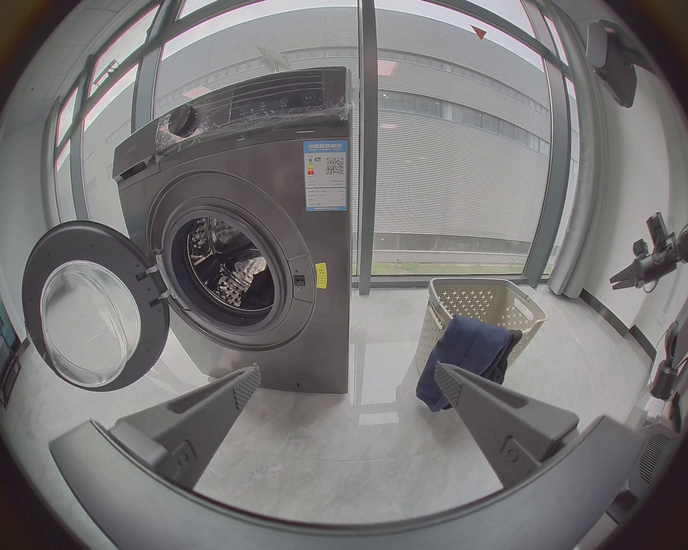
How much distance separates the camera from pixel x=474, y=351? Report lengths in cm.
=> 36.0 cm
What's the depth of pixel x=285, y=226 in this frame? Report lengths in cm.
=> 31.3 cm
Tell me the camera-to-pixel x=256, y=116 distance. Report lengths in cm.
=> 21.2 cm
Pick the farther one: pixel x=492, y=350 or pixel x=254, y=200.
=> Pixel x=492, y=350
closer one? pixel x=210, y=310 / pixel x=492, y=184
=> Pixel x=210, y=310
